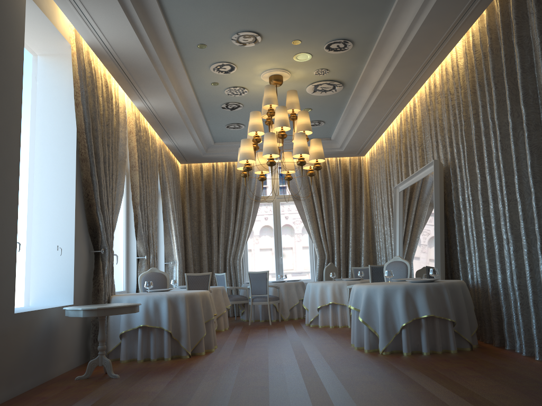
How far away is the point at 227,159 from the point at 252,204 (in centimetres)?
135

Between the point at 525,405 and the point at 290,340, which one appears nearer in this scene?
the point at 525,405

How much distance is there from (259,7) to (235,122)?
174 inches

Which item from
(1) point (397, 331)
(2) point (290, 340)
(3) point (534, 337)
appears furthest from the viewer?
(2) point (290, 340)

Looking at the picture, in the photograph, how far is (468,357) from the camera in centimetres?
529

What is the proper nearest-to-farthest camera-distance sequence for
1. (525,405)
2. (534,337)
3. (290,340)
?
(525,405)
(534,337)
(290,340)

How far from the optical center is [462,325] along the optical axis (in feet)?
18.8

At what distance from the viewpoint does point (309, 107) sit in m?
9.44

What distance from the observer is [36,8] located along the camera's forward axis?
205 inches

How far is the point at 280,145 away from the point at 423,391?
513cm

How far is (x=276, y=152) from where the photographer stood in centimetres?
695

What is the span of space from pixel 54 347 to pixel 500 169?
5.52 metres

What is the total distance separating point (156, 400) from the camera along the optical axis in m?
3.99

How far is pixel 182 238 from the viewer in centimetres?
1200

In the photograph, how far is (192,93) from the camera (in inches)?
328

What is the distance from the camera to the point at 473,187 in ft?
21.2

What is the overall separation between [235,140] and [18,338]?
778 centimetres

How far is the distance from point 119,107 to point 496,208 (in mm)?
5995

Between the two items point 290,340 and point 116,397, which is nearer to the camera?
point 116,397

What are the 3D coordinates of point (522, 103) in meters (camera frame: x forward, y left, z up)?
(5.02, -2.69, 1.07)

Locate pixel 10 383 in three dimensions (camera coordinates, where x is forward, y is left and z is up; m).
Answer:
(4.30, 2.39, -1.66)

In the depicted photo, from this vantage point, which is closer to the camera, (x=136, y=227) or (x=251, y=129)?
(x=251, y=129)

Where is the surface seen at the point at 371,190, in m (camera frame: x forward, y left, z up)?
(12.58, -2.69, 0.33)
